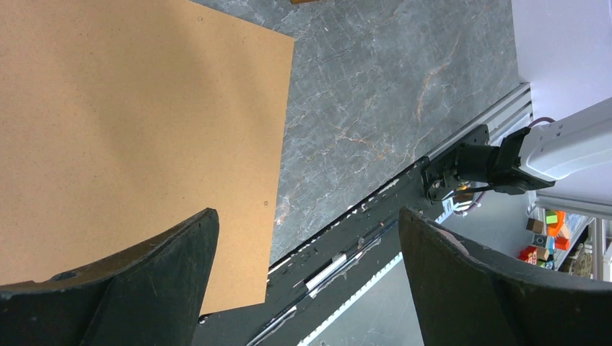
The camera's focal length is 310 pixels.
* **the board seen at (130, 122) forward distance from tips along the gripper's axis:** 12.4cm
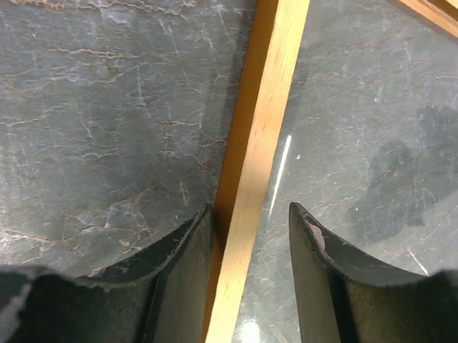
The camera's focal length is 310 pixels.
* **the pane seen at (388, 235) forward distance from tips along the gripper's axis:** 2.7cm
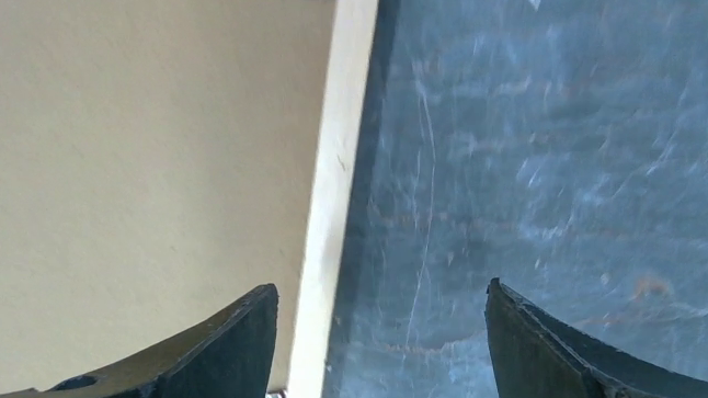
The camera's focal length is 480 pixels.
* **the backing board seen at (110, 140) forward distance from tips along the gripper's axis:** 7.2cm
